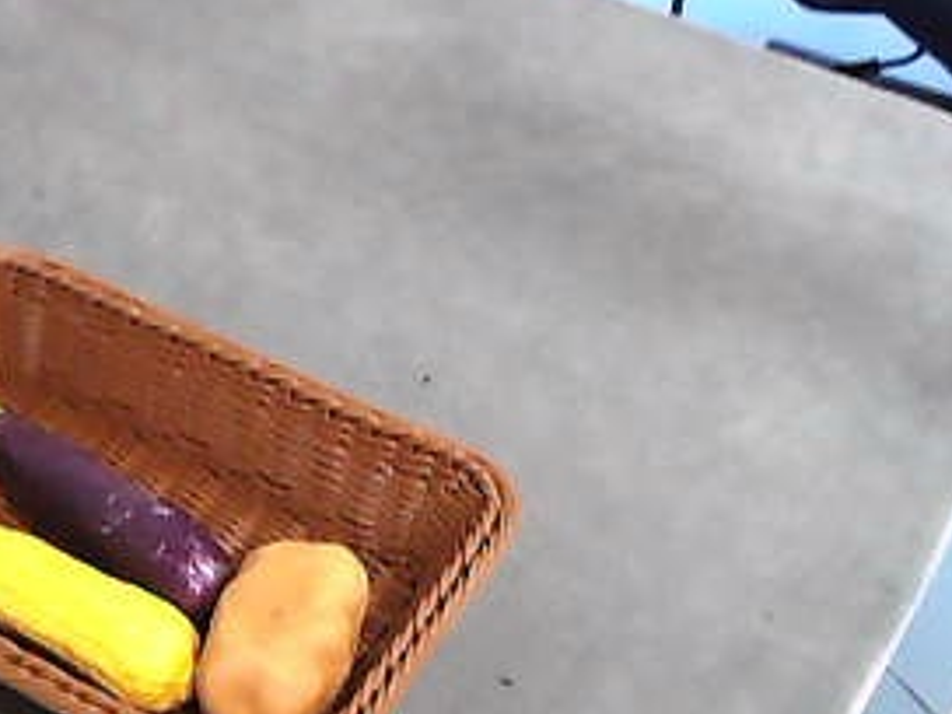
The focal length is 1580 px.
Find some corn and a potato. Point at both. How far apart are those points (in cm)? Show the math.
Corn: at (110, 628), depth ≈ 58.8 cm
Potato: at (288, 614), depth ≈ 59.5 cm
Difference across the image ≈ 6.6 cm
Depth difference = 59.5 - 58.8 = 0.7 cm
Straight-line distance = sqrt(difference across the image^2 + depth difference^2) = sqrt(6.6^2 + 0.7^2) = 6.6 cm
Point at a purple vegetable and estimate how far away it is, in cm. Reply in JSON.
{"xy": [85, 505], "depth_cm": 65.3}
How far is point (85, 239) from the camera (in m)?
0.82
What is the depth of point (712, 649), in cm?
67.8
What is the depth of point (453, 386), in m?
0.77
